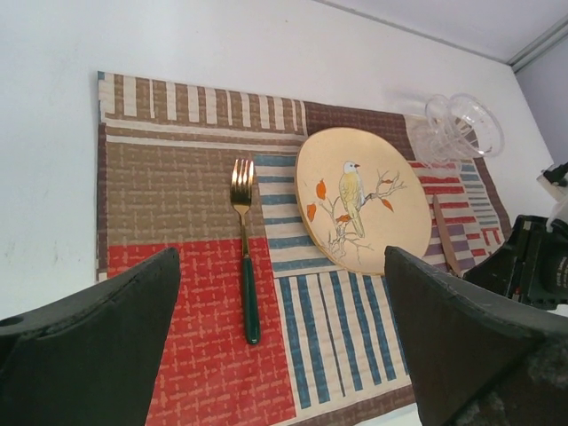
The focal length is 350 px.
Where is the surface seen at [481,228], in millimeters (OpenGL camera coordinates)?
(302, -23, -531)

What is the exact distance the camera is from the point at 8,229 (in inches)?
11.15

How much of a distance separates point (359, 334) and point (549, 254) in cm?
21.7

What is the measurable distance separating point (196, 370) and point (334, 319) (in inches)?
5.94

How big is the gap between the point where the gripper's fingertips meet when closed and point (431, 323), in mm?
67

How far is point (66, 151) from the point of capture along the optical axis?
325 millimetres

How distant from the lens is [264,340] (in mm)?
335

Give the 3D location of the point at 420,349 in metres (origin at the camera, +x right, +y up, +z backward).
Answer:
(0.043, -0.044, -0.112)

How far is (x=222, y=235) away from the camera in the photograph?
1.170ft

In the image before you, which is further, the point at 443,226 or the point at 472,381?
the point at 443,226

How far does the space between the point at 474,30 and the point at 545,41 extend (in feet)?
0.61

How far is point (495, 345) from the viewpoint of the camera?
0.235ft

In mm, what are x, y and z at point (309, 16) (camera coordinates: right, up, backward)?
(37, 321, -558)

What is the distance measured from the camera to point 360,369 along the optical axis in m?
0.36

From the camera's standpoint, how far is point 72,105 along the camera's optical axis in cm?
34.3

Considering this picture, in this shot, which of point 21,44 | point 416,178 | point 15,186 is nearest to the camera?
point 15,186

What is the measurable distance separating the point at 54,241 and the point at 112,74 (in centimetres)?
19.1

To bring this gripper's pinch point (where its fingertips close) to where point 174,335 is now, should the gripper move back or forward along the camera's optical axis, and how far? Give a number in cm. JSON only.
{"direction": "forward", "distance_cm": 15.5}

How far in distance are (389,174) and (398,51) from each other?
0.29 meters

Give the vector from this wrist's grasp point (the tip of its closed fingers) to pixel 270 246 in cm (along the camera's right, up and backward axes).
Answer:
(-1.5, -1.7, -22.6)

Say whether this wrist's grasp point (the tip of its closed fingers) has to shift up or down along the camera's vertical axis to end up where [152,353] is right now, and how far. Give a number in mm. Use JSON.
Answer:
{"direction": "down", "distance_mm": 30}

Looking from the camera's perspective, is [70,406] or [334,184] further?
[334,184]

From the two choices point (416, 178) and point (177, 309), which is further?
point (416, 178)

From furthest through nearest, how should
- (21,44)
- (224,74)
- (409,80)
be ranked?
(409,80) > (224,74) > (21,44)

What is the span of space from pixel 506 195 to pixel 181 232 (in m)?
0.55

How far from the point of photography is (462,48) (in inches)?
29.66

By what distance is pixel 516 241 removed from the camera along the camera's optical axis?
1.258 ft
